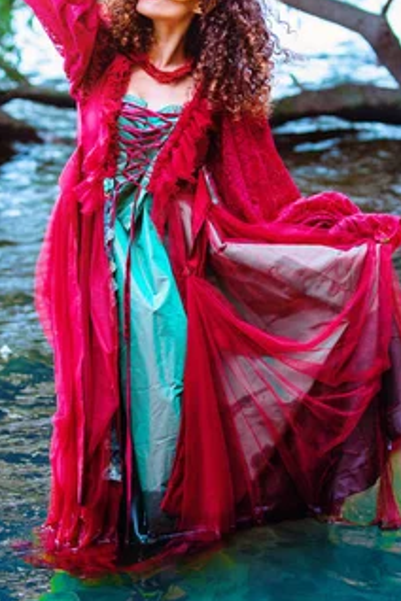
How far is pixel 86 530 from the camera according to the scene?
143 inches

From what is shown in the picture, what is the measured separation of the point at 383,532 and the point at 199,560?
52 cm

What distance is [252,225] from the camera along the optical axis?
12.0 ft

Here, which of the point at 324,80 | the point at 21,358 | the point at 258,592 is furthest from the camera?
the point at 324,80

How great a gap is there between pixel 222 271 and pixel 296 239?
221 mm

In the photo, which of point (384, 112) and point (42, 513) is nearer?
point (42, 513)

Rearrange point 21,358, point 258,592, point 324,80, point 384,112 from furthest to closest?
point 324,80
point 384,112
point 21,358
point 258,592

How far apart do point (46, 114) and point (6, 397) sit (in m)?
7.40

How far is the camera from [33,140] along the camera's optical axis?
35.6ft

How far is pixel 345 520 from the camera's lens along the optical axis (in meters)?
3.72

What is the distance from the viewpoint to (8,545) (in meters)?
3.82

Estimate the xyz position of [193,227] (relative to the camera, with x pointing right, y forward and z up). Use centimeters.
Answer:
(-2, 361, 19)

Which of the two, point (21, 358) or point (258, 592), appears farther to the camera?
point (21, 358)

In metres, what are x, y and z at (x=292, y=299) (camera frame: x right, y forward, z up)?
(0.24, 3.65, 0.00)

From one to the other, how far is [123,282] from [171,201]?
257 millimetres

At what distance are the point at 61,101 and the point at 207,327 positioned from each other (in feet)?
25.0

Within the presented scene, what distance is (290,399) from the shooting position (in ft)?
11.8

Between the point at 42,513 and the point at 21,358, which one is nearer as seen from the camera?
the point at 42,513

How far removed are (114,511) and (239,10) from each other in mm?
1361

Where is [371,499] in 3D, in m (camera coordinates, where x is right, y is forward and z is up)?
(0.46, 3.70, -0.53)

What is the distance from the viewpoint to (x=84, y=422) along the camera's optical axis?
3.54 m

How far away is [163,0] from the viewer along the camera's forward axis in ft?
11.5

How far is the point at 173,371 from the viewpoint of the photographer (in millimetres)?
3555
